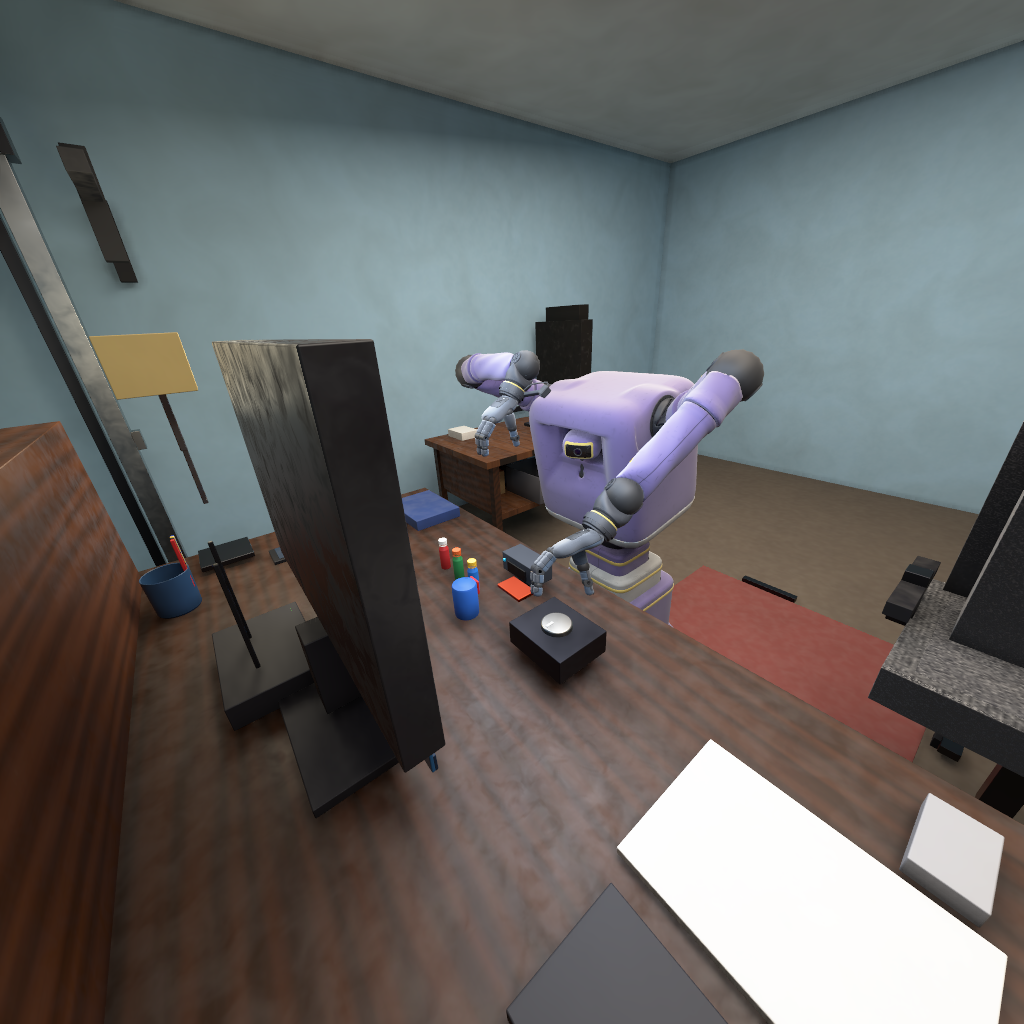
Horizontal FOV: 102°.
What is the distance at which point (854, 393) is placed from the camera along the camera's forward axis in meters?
3.172

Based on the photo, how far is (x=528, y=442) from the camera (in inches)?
101.11

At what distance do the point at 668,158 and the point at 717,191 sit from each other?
53.8 cm

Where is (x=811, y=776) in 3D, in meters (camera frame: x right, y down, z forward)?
(0.418, 0.370, 0.570)

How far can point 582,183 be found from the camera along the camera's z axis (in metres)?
3.195

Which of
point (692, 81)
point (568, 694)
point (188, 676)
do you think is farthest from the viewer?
point (692, 81)

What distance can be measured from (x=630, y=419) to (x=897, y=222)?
3329 millimetres

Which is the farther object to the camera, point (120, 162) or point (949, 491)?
point (949, 491)

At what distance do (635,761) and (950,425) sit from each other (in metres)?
3.736

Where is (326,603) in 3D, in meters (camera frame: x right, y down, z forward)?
(-0.238, 0.117, 0.523)

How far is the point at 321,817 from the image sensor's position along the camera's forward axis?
0.554 meters

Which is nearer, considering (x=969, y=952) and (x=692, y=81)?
(x=969, y=952)

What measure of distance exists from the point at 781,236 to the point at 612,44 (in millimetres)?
2034

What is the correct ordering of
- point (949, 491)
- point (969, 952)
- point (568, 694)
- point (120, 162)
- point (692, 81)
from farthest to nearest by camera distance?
1. point (949, 491)
2. point (692, 81)
3. point (120, 162)
4. point (568, 694)
5. point (969, 952)

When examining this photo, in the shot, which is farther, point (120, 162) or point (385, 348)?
point (385, 348)

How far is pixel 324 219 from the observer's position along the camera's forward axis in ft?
7.372

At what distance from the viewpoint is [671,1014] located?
369 mm

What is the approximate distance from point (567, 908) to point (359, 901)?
9.38 inches

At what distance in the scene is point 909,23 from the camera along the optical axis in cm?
200.2

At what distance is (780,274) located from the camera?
3315 mm

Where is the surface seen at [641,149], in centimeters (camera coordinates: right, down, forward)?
(106.5, -298.1, 335.7)

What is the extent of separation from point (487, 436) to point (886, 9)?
2967 millimetres

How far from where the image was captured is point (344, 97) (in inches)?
84.28
